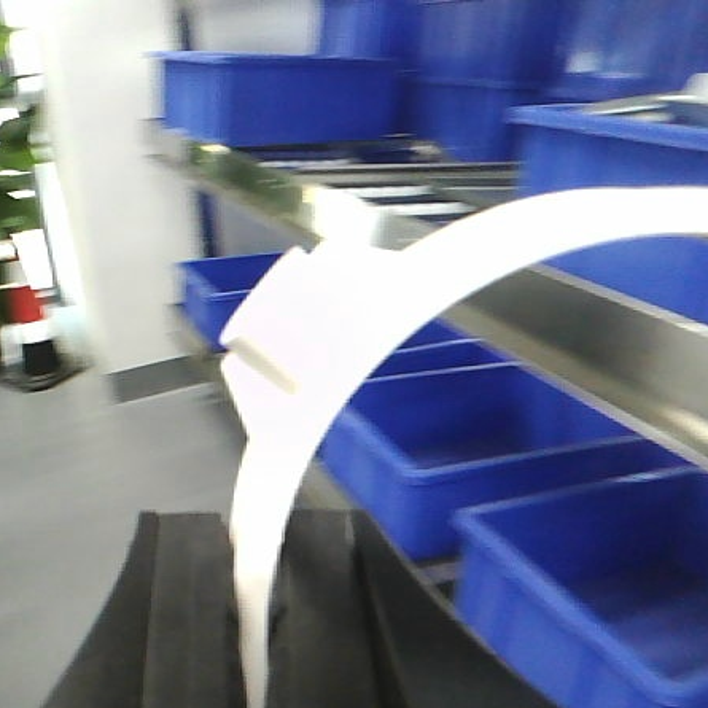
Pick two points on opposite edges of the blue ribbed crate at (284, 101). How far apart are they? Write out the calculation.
Physical size ≈ 54.5 cm
Endpoints: (162, 96), (394, 106)
Size in pixels = √((394 - 162)² + (106 - 96)²) = 232 px
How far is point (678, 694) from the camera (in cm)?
78.0
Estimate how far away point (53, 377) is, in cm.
297.8
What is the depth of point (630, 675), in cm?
82.1
